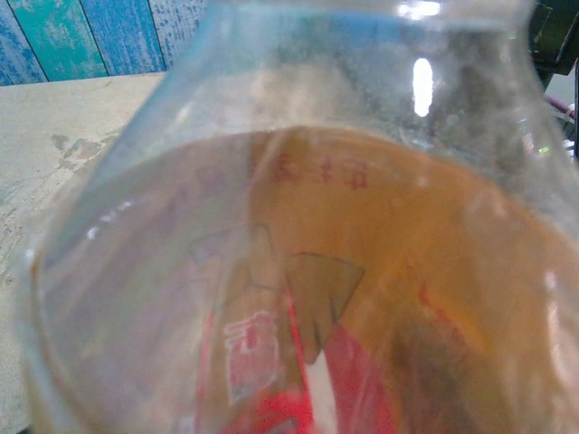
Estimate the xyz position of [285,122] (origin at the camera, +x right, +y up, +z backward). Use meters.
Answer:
(-0.005, 0.090, -0.335)

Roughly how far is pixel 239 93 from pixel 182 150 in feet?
0.340

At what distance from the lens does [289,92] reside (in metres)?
0.355

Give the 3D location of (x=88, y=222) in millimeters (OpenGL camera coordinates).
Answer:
(-134, -4, -231)

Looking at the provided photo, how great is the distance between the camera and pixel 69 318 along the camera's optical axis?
0.189 m

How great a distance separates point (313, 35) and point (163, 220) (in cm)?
25.8

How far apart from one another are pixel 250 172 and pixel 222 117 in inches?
3.84

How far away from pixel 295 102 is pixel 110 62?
31.2 centimetres

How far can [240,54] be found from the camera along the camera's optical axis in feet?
1.187

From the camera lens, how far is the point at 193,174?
260 mm

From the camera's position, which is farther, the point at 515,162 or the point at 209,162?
the point at 515,162

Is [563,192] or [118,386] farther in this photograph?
[563,192]

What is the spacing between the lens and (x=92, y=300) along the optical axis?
196mm

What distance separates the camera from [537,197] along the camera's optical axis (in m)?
0.270

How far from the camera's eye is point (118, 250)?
0.705 ft

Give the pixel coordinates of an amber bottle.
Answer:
(299,271)

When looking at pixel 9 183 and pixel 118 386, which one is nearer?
pixel 118 386

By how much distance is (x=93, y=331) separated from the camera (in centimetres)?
18.4
